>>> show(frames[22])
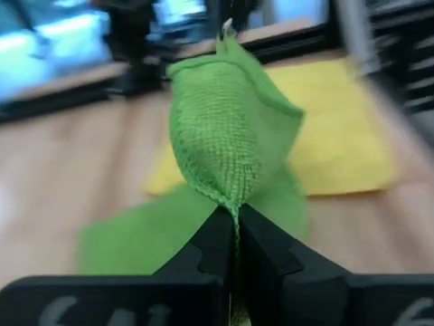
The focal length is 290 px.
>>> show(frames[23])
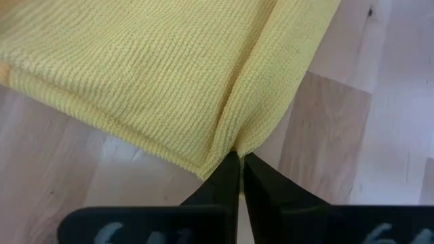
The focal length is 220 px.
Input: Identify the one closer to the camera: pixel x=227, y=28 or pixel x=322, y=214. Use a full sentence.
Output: Weighing pixel x=227, y=28 against pixel x=322, y=214 for camera distance, the nearer is pixel x=322, y=214.
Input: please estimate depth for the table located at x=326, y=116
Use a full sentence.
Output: Relative to the camera, the table located at x=326, y=116 sits at a depth of 4.5 inches.
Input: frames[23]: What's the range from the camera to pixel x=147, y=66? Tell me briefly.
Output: The camera is separated from pixel x=147, y=66 by 4.1 inches.
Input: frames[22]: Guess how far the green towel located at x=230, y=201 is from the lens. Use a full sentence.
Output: Relative to the camera, the green towel located at x=230, y=201 sits at a depth of 4.3 inches.
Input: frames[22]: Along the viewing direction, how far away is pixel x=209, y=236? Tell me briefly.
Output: Measured from the camera, pixel x=209, y=236 is 3.0 inches away.
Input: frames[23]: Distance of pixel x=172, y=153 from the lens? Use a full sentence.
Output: The estimated depth of pixel x=172, y=153 from the camera is 4.2 inches.
